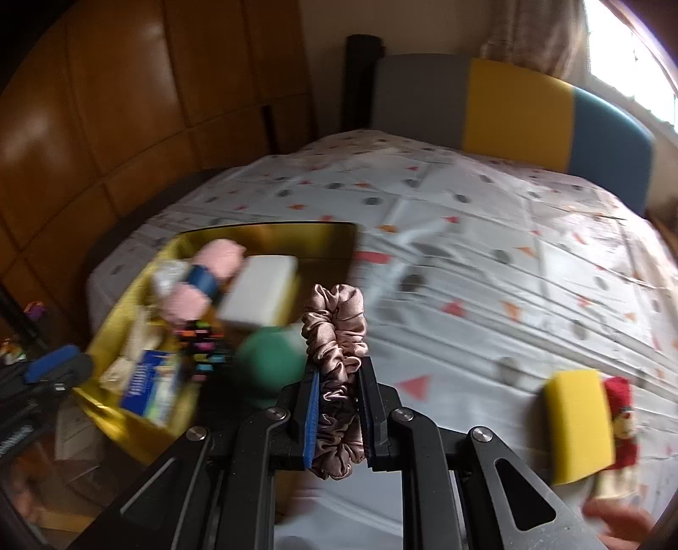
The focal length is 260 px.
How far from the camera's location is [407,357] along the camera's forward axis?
21.5 centimetres

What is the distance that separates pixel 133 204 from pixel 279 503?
3.178 feet

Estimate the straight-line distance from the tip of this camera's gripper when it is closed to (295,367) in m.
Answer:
0.066

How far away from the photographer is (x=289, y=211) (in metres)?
0.412

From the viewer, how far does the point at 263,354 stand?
0.621 feet

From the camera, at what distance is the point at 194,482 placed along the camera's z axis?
0.150 ft

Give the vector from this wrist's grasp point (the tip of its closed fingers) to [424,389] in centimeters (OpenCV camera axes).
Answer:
(7.0, 4.0, 6.5)

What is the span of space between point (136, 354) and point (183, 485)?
24.5 cm

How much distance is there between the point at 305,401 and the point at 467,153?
896 mm

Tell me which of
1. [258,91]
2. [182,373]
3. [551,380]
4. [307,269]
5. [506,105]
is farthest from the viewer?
[258,91]

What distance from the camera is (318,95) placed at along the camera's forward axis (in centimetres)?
113.4

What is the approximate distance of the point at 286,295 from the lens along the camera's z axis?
10.75 inches

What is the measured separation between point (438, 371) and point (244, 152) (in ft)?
3.821

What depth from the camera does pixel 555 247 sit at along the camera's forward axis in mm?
306

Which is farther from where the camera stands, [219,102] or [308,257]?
[219,102]

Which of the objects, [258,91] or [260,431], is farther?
[258,91]

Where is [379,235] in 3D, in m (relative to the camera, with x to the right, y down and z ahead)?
(0.056, -0.079, 0.336)

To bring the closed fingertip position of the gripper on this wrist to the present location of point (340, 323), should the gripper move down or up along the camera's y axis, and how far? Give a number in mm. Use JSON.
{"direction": "up", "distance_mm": 24}

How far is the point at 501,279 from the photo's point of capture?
269 mm

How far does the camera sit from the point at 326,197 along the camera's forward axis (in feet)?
1.424

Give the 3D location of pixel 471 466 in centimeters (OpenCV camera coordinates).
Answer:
(3.9, 5.0, 5.6)

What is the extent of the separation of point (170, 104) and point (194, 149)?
0.225 metres

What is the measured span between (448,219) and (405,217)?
7.0 centimetres

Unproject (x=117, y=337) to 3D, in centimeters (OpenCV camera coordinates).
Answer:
(-26.7, 5.1, 23.0)

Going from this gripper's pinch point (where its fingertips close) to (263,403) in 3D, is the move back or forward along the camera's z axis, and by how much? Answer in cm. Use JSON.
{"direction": "forward", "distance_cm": 5.0}

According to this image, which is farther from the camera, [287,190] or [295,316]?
[287,190]

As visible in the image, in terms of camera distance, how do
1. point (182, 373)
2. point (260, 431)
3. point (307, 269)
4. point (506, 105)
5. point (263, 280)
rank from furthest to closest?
point (506, 105) → point (307, 269) → point (263, 280) → point (182, 373) → point (260, 431)
